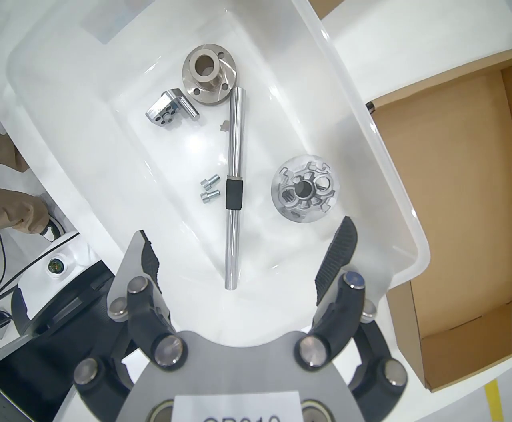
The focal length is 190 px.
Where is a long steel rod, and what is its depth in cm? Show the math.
Position in the image: (233, 160)
Edge pixels: (231, 290), (237, 87)
Span in pixels = √((237 − 231)² + (290 − 87)²) = 203 px
Actual span ≈ 24.0 cm
Depth = focal length × actual span ÷ span in pixels = 190 × 24.0 ÷ 203 = 22.5 cm
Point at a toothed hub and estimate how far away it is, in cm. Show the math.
Position in the image: (305, 193)
Edge pixels: (275, 205), (333, 173)
Span in pixels = √((333 − 275)² + (205 − 173)²) = 66 px
Actual span ≈ 5.5 cm
Depth = focal length × actual span ÷ span in pixels = 190 × 5.5 ÷ 66 = 15.8 cm
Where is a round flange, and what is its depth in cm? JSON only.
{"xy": [209, 73], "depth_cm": 19.5}
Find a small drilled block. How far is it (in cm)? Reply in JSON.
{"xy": [169, 110], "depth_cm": 20.0}
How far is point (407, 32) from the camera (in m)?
0.180
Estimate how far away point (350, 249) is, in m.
0.085
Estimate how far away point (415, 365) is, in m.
0.210
